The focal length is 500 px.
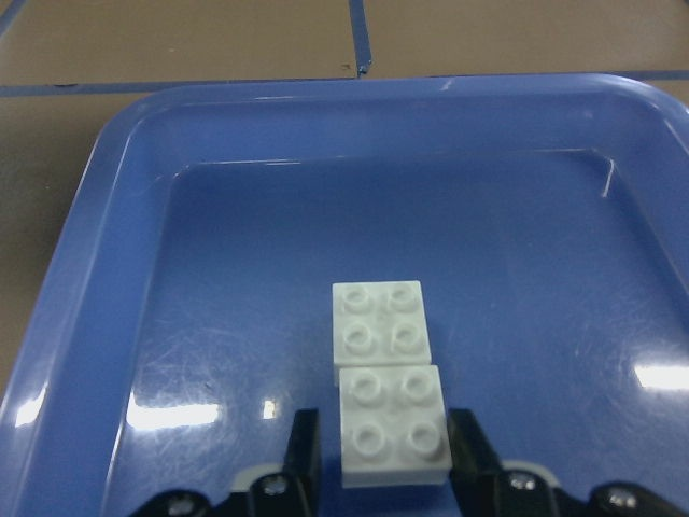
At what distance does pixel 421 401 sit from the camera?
15.5 cm

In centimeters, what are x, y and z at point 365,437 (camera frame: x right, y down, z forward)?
(0.6, 5.3, 14.8)

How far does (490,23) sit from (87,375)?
320mm

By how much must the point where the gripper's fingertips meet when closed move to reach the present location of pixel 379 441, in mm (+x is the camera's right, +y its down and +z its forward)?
(-2, -4, -13)

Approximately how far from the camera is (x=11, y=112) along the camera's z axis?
27.8cm

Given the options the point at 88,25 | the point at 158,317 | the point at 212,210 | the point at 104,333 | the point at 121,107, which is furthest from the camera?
the point at 88,25

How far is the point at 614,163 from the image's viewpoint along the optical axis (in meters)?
0.246

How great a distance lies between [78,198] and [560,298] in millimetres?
191

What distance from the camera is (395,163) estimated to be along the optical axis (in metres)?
0.250

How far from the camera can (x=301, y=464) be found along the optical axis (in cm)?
12.4

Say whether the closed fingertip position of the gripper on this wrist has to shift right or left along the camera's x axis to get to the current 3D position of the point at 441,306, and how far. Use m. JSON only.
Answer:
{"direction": "right", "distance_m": 0.026}

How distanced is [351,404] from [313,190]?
0.116 m

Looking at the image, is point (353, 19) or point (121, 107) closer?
point (121, 107)

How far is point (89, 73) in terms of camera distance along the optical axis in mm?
301

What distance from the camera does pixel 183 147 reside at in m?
0.240

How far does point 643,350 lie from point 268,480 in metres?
0.150

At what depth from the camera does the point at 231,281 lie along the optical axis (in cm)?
20.6

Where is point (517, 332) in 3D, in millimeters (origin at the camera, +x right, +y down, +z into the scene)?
(65, 28, 192)

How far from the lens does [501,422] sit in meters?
0.171

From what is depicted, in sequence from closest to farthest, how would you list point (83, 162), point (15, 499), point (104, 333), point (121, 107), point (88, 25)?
point (15, 499), point (104, 333), point (83, 162), point (121, 107), point (88, 25)

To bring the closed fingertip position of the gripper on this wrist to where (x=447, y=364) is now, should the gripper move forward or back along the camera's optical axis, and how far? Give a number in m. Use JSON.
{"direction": "forward", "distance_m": 0.024}

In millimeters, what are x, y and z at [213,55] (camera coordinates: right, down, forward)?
(-83, -127, 313)

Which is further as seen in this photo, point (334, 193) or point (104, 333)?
point (334, 193)

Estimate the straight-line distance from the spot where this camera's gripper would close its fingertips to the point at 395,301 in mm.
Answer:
46

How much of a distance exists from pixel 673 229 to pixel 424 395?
13.9 centimetres

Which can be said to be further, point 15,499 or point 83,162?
point 83,162

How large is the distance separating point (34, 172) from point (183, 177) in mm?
76
